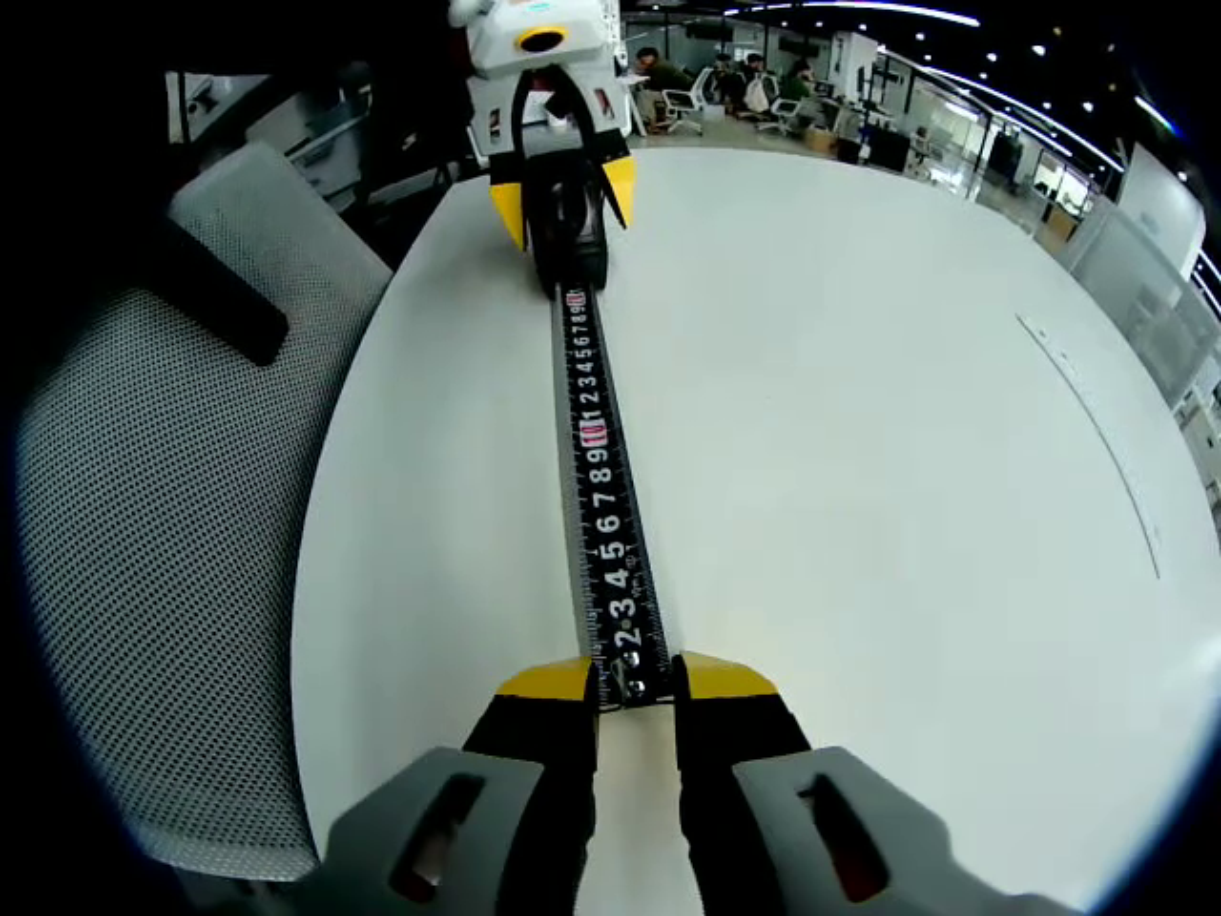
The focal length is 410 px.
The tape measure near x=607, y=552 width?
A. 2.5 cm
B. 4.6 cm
A
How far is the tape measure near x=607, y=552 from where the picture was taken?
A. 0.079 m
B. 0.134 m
B
